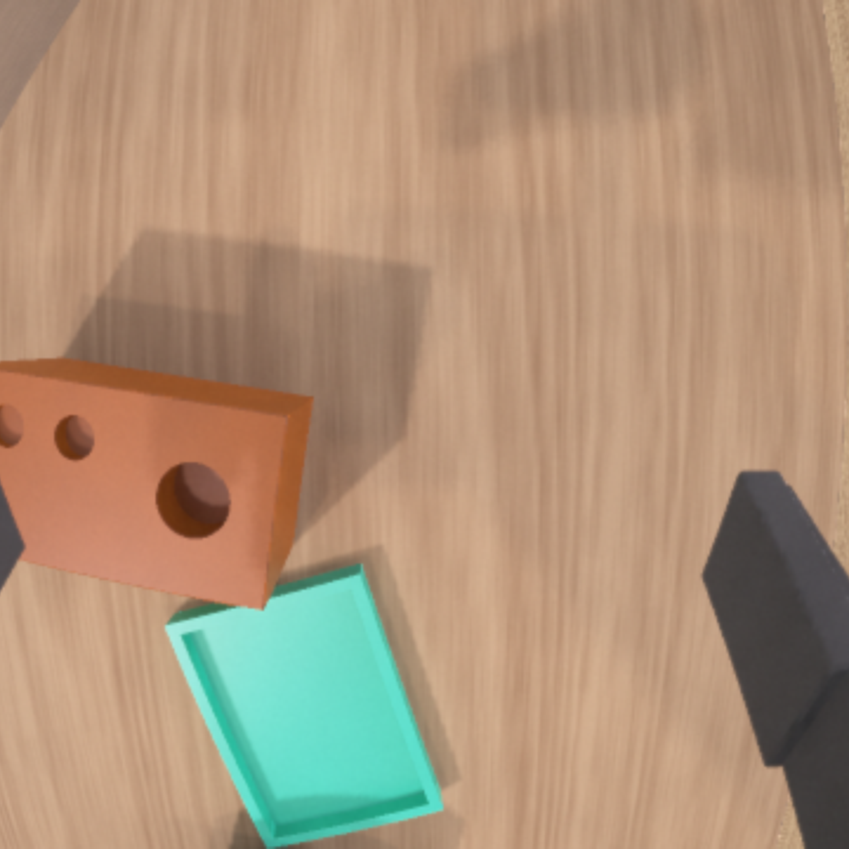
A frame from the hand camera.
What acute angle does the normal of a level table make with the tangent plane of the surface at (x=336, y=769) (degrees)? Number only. 90
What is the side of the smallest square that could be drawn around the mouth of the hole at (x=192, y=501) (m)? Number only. 0.019
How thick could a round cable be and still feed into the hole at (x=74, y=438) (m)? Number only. 0.011
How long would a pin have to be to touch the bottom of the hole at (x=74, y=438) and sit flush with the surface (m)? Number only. 0.007
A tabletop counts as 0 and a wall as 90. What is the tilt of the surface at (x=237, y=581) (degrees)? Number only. 0
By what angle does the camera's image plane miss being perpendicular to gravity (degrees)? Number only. 7
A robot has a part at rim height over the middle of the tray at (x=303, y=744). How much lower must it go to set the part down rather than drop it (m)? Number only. 0.008
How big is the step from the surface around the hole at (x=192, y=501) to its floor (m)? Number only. 0.016
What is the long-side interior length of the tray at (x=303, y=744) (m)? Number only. 0.088
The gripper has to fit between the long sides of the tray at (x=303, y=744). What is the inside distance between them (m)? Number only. 0.060
